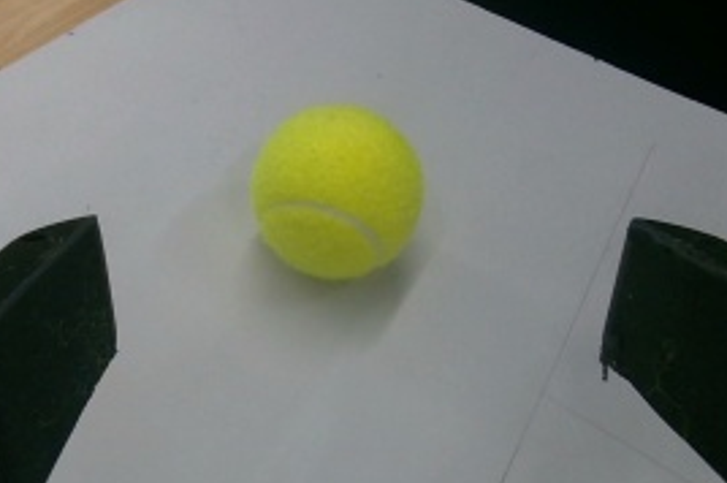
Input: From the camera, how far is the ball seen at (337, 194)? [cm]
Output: ~20.1 centimetres
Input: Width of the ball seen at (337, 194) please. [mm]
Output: ~63 millimetres
